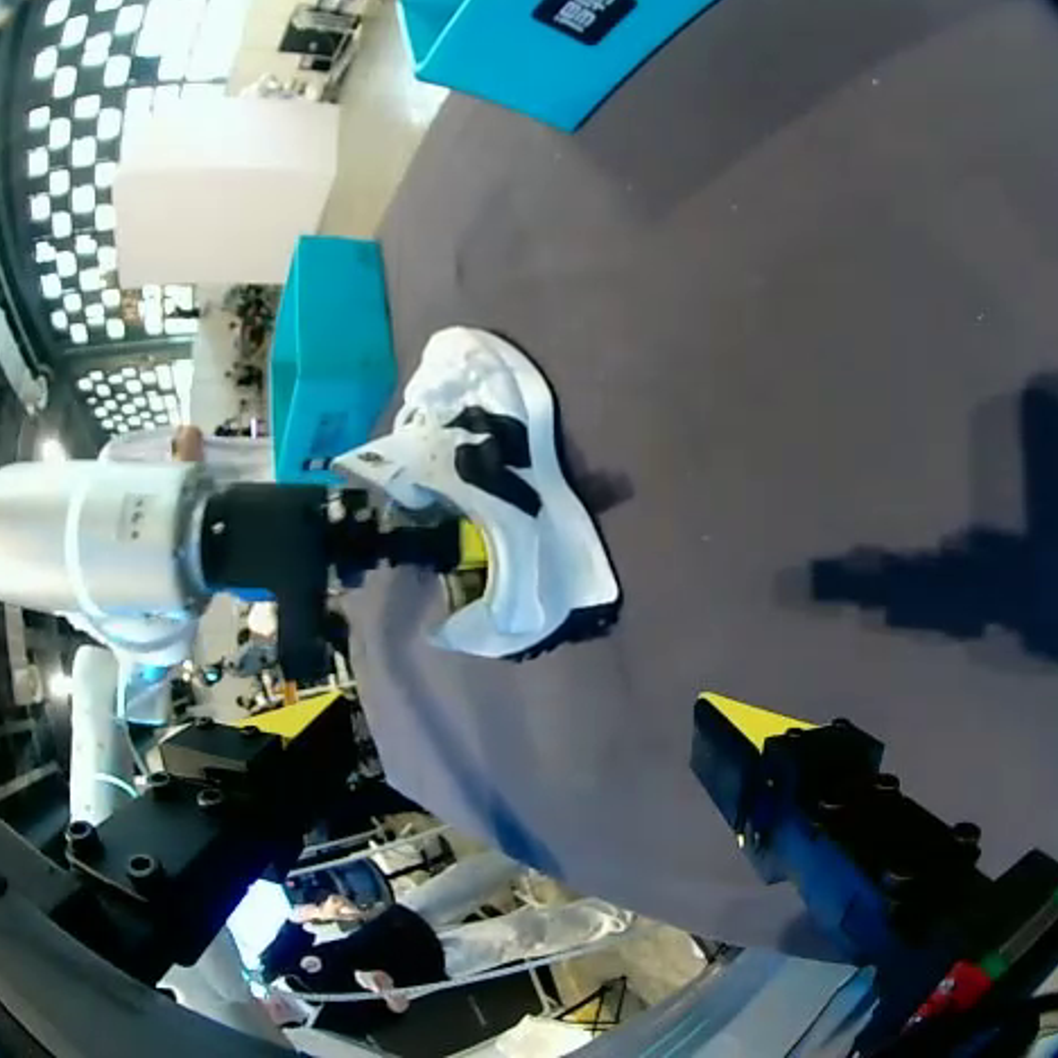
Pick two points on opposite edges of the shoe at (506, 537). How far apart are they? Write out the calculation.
Real size ≈ 23.9 cm
Edge pixels: (412, 375), (567, 641)
Size in the image = √((567 − 412)² + (641 − 375)²) = 308 px
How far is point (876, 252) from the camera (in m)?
0.148
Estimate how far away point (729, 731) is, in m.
0.082
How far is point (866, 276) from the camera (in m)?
0.156
